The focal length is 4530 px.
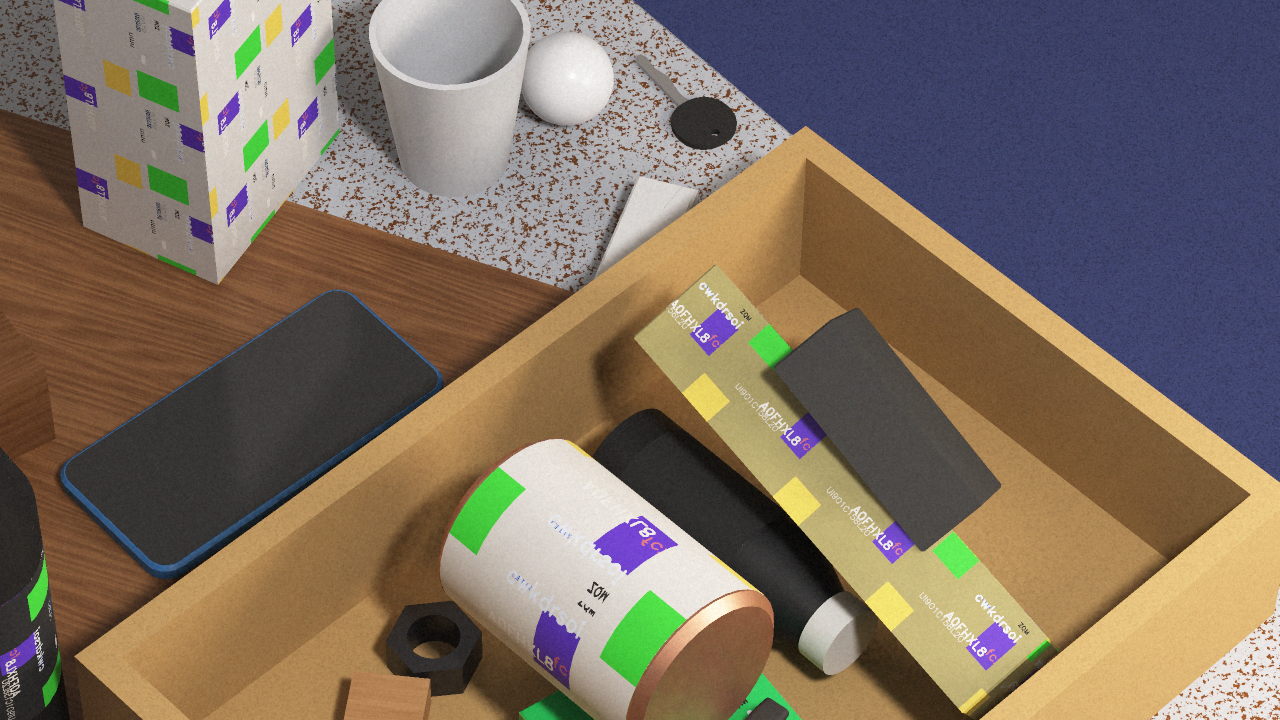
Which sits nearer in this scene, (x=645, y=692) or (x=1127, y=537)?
(x=645, y=692)

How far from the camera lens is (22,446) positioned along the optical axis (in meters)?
1.806

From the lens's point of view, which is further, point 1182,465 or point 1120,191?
point 1120,191

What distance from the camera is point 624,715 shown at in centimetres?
162.4

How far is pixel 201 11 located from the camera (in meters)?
1.749

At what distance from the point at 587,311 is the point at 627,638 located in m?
0.185

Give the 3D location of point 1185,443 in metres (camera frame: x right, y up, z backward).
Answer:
(0.207, -0.032, -1.722)

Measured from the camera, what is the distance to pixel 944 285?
178.8cm

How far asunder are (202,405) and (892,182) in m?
1.115

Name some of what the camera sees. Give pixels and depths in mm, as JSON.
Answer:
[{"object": "phone", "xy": [249, 433], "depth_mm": 1806}, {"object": "box", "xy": [888, 427], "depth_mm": 1682}]

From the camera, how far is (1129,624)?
1.667m

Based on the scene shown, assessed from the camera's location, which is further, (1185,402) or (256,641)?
(1185,402)

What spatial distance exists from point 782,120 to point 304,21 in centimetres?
108.7

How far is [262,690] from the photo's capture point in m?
1.733

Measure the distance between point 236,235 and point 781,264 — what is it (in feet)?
0.736

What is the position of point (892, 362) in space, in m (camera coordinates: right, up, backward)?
(0.096, -0.001, -1.728)

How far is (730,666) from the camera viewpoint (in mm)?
1649

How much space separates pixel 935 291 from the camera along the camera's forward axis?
179.6 cm
